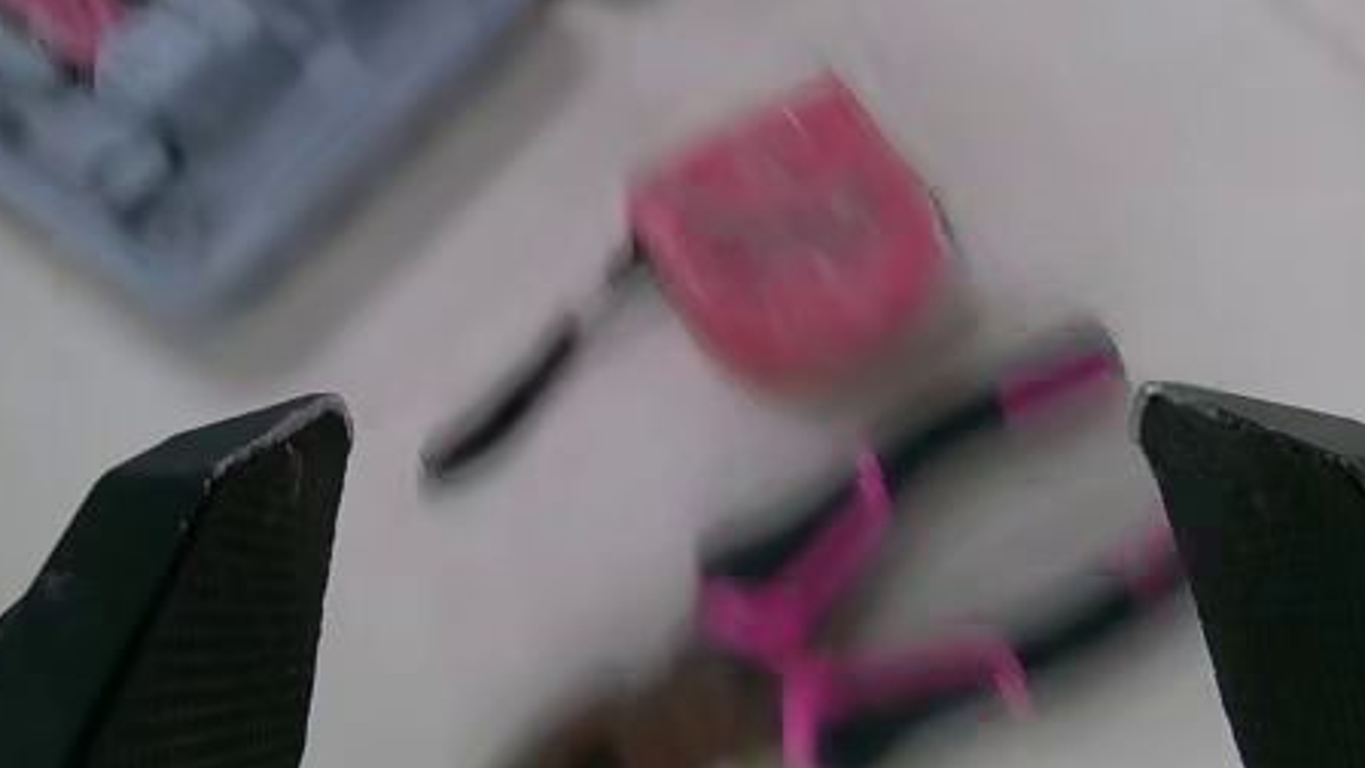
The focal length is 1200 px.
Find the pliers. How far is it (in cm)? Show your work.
Position in the image: (748, 690)
Endpoints: (741, 540), (884, 756)
Size in pixels = sqrt((884 - 741)^2 + (756 - 540)^2) = 259 px
Actual size: about 4.4 cm
Depth = focal length * actual size / size in pixels = 1200 * 4.4 / 259 = 20.4 cm
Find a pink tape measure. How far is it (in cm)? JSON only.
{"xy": [790, 233], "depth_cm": 24.5}
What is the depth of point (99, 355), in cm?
23.8
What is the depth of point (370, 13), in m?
0.270
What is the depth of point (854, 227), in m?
0.246
